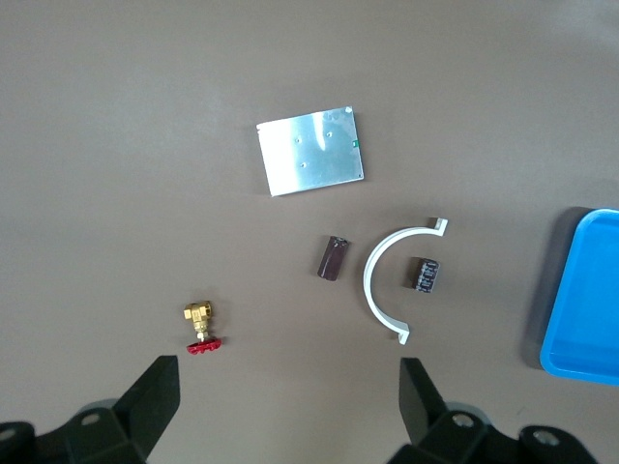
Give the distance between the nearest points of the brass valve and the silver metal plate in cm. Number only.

20

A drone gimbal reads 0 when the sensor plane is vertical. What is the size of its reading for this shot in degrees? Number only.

81

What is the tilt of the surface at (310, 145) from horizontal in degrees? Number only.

2

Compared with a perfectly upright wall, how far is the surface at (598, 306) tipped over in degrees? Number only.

90

